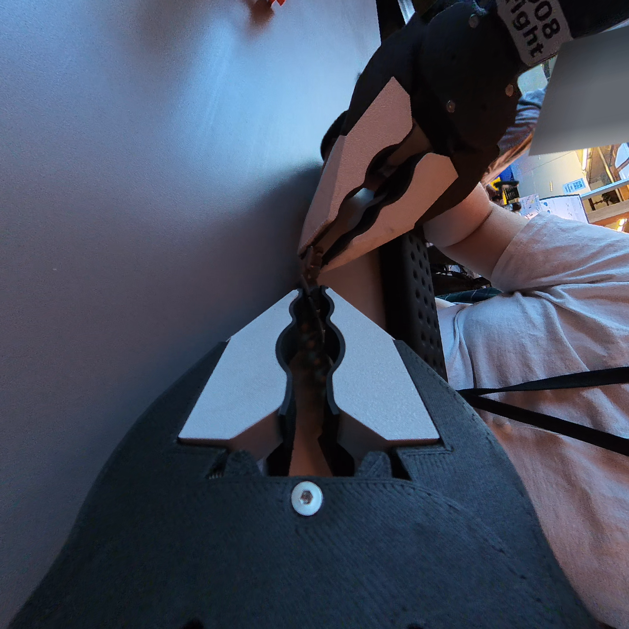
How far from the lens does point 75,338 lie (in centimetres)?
8.4

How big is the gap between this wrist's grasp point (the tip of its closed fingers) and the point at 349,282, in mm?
69

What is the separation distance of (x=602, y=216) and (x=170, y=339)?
5.65 m

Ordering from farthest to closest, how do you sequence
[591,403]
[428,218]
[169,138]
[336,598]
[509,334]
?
[509,334], [591,403], [428,218], [169,138], [336,598]

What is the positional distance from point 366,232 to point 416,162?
5.0 cm

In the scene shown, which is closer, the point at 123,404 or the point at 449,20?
the point at 123,404

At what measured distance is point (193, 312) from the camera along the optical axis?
0.11 metres

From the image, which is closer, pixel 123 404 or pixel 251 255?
pixel 123 404

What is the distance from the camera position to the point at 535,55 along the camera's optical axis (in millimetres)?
140

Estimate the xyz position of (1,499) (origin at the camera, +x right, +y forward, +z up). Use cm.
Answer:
(-7.9, 6.7, -4.7)

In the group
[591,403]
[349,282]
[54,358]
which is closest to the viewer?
[54,358]

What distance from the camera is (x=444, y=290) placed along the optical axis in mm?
1691

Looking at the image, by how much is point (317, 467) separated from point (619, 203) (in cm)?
582.0

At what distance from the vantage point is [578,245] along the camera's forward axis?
331 millimetres

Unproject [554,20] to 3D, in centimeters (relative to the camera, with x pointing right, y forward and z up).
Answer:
(11.0, 12.2, 13.5)

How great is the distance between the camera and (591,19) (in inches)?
4.38

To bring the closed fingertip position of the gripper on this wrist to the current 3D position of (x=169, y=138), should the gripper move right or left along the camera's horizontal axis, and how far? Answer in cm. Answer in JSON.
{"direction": "left", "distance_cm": 6.7}

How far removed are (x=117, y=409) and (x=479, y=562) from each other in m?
0.10

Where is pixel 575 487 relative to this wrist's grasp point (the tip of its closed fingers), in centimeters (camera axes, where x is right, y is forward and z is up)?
(25.4, 10.4, -18.3)

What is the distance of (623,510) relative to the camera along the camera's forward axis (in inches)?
9.28

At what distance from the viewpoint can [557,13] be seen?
0.390 feet

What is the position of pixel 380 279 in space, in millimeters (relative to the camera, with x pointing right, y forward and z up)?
(65, 260, 35)

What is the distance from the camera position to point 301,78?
0.23m

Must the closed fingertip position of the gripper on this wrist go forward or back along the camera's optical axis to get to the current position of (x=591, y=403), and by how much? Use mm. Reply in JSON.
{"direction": "forward", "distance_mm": 117}

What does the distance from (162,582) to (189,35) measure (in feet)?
0.74

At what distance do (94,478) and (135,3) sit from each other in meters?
0.20
